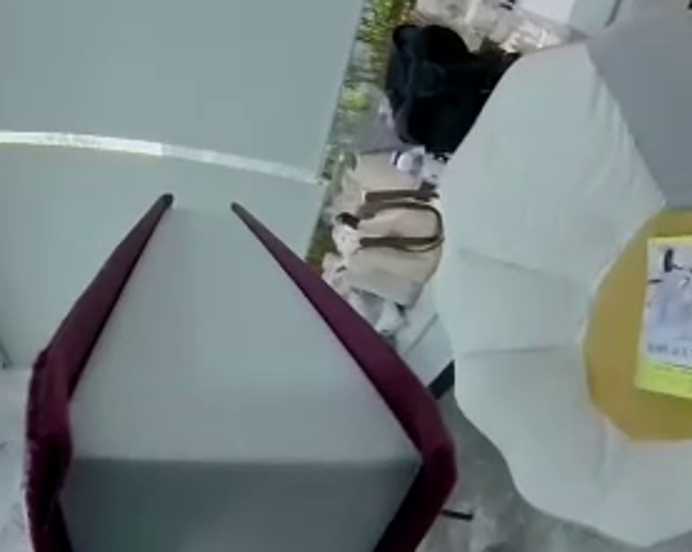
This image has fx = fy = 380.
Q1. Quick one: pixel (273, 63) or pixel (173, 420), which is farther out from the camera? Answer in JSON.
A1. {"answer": "pixel (273, 63)"}

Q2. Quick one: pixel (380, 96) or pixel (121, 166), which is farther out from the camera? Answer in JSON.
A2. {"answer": "pixel (380, 96)"}

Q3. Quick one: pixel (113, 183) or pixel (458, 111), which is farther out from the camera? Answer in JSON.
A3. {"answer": "pixel (113, 183)"}

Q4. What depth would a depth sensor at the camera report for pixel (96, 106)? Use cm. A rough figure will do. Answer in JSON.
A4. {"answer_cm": 101}

